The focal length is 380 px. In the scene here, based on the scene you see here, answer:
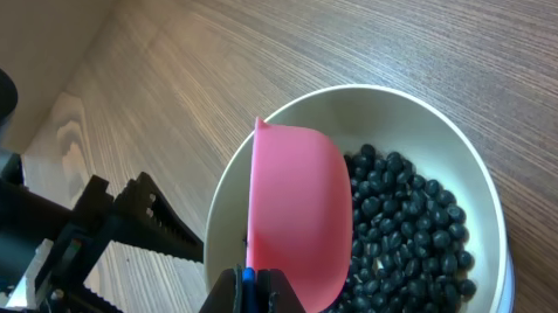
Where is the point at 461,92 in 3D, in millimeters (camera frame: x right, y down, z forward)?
(131, -46, 281)

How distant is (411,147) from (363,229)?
5.7cm

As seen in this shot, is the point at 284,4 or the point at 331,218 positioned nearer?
the point at 331,218

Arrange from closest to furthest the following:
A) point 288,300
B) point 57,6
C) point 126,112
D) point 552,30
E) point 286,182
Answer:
1. point 288,300
2. point 286,182
3. point 552,30
4. point 126,112
5. point 57,6

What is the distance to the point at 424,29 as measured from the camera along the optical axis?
1.032ft

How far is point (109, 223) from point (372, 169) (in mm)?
167

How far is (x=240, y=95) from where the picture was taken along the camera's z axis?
0.429 metres

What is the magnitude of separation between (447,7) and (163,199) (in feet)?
0.881

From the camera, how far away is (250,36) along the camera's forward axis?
450 mm

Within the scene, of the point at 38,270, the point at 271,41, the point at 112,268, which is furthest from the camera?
the point at 112,268

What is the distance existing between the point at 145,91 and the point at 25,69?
14.82 inches

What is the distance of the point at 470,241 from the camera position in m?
0.209

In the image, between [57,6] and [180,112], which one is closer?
[180,112]

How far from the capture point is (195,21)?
541mm

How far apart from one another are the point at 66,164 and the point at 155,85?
10.42 inches

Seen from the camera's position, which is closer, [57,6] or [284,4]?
[284,4]

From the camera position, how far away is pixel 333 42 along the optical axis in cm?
36.9

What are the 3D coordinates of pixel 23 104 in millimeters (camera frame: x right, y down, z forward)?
(-557, -113, 786)

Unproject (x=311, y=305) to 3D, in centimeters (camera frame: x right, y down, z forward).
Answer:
(1.0, 4.6, 11.8)

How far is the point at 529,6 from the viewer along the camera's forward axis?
0.889 feet

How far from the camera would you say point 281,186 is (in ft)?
0.403

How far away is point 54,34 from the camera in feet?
2.404

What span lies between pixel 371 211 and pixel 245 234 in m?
0.085
